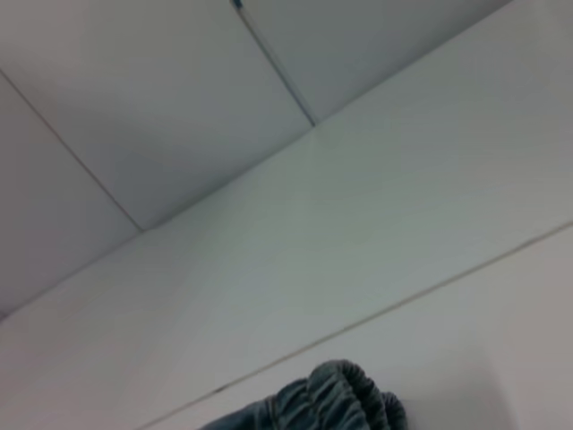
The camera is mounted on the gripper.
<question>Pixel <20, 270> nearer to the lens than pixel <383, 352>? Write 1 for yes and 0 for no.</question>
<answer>0</answer>
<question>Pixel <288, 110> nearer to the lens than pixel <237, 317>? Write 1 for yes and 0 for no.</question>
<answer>0</answer>
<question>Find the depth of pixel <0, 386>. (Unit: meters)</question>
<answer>Roughly 0.776 m from the viewpoint.</answer>
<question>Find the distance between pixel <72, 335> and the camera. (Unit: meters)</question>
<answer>It's 0.775 m away.</answer>
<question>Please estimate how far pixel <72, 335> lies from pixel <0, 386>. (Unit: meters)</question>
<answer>Best guess: 0.126 m.</answer>
